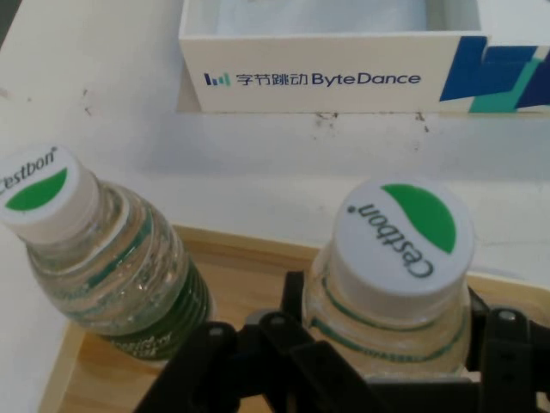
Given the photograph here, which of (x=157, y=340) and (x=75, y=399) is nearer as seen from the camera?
(x=157, y=340)

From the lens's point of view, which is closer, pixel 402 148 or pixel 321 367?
pixel 321 367

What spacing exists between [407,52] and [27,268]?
0.299m

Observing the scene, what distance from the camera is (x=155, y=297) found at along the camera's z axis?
22.8cm

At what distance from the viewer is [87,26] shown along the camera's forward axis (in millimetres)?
466

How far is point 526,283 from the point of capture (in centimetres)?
31.7

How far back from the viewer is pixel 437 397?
10.7cm

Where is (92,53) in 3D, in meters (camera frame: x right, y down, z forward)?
(-0.157, -0.131, 0.451)

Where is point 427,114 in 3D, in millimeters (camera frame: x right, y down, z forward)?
(115, -70, 395)

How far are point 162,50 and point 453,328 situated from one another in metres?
0.375

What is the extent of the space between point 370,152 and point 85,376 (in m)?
0.248

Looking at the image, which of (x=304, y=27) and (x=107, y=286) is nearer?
(x=107, y=286)

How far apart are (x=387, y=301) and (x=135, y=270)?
11.9cm

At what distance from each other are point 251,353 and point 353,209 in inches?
1.79

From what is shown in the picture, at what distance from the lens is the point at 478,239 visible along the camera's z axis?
0.350 m

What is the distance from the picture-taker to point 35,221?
16.5cm

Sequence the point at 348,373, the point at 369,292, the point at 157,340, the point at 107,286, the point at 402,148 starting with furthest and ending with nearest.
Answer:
the point at 402,148 → the point at 157,340 → the point at 107,286 → the point at 369,292 → the point at 348,373

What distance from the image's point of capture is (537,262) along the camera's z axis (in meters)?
0.340

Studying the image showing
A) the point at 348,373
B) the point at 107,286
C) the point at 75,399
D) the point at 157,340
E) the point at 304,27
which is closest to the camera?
the point at 348,373

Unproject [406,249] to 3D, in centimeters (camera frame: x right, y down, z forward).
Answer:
(3.2, 1.0, 12.7)

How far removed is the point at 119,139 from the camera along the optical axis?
0.411 meters

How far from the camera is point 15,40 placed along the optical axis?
0.466 meters

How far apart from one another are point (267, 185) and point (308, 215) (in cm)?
3.9
